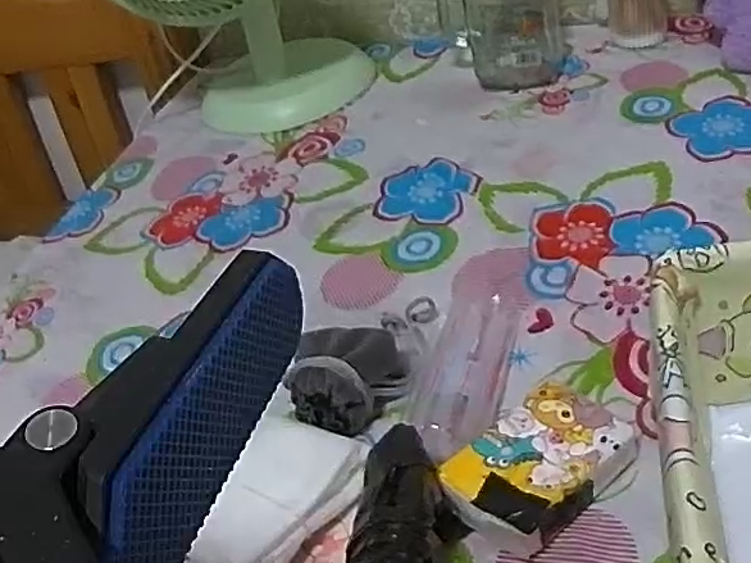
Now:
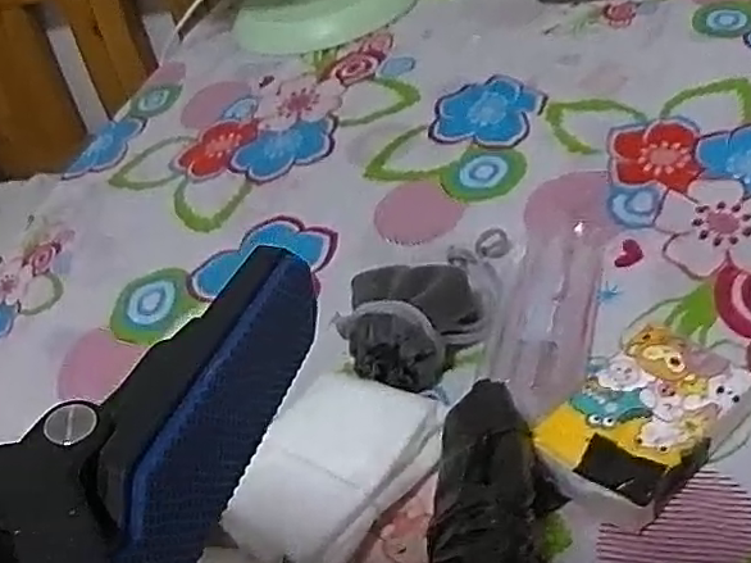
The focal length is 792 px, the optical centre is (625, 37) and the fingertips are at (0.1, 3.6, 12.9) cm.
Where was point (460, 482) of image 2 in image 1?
[372, 506]
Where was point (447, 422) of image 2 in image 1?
[368, 459]
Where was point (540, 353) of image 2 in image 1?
[452, 404]
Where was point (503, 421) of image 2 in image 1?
[410, 456]
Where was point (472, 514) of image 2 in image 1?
[378, 531]
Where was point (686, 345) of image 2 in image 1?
[578, 400]
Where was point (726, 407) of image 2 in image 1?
[606, 454]
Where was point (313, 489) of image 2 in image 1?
[254, 511]
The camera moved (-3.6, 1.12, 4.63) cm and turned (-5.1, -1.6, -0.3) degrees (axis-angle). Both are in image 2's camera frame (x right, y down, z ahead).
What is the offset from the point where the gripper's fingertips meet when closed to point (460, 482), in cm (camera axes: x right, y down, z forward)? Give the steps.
Match in image 1: (372, 506)
Lens distortion: too large to triangulate
Depth by eye ≈ 21.7 cm
Right of the camera ≈ -5.2 cm
Down from the camera ≈ 14.0 cm
From the fingertips = (right, down, depth) − fingertips = (-5.2, 14.0, 21.7) − (0.1, 3.6, 12.9) = (-5.3, 10.4, 8.8) cm
Between the fingers? no
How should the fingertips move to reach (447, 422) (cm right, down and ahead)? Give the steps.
Match in image 1: (368, 459)
Lens distortion: too large to triangulate
Depth by eye ≈ 25.1 cm
Right of the camera ≈ -6.3 cm
Down from the camera ≈ 13.6 cm
From the fingertips = (right, down, depth) − fingertips = (-6.3, 13.6, 25.1) − (0.1, 3.6, 12.9) = (-6.4, 10.0, 12.2) cm
Between the fingers? no
